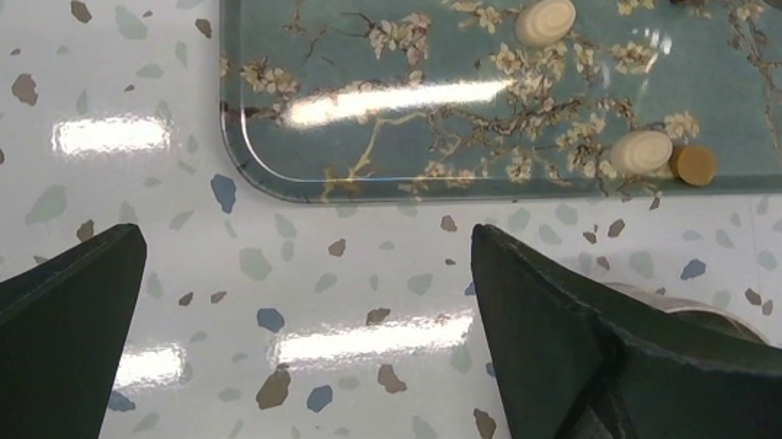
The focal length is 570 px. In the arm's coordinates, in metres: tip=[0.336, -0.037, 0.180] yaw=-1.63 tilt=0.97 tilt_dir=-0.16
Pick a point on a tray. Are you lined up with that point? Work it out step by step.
Tray: pixel (300, 6)
Spot straight below the gripper: (269, 220)
Error right in the picture ≈ 0.014 m
Error up in the picture ≈ 0.119 m
Picture right, in the arm's axes = (cos(yaw), sin(yaw)) = (cos(-1.63), sin(-1.63)) = (-0.059, -0.998)
Picture up, in the arm's axes = (-sin(yaw), cos(yaw)) = (0.998, -0.059)
Move = error right × picture right + error up × picture up = 0.014 × (-0.059, -0.998) + 0.119 × (0.998, -0.059) = (0.118, -0.021) m
Target = tip + move = (0.336, -0.037) + (0.118, -0.021) = (0.454, -0.058) m
Distance to move = √(0.118² + (-0.021)²) = 0.120 m
Lined up (within 0.02 m)? 0.120 ≥ 0.02, so no
